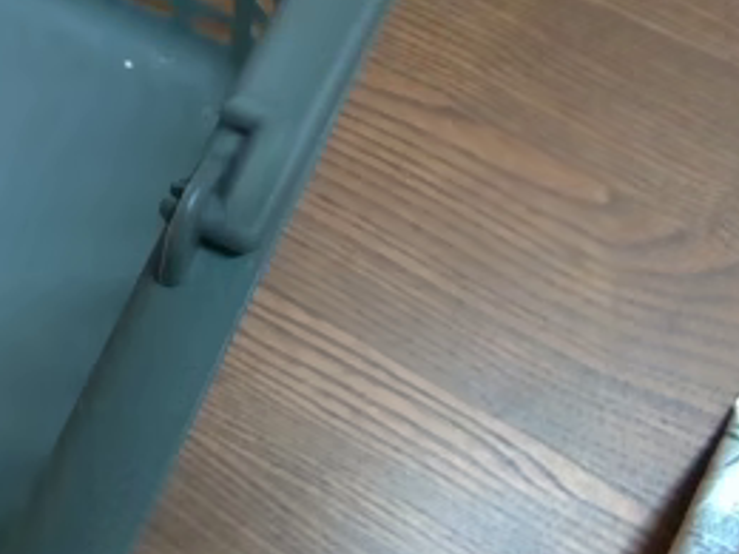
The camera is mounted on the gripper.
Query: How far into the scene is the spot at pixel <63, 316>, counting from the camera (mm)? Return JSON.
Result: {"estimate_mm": 379}
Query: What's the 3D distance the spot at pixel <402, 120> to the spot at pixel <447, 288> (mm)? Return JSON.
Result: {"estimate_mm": 84}
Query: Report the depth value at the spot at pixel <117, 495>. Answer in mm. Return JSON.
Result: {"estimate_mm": 132}
